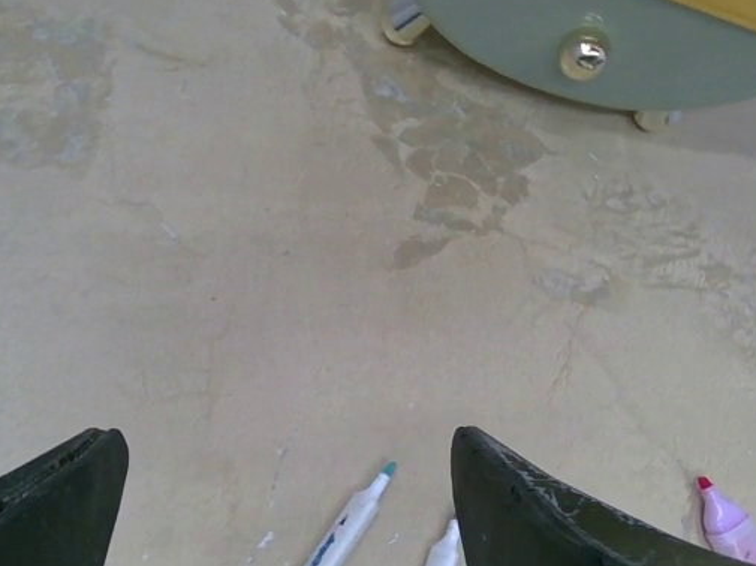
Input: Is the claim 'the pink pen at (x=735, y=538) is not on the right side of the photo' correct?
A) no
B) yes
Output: A
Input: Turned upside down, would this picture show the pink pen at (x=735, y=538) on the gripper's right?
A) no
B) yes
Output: A
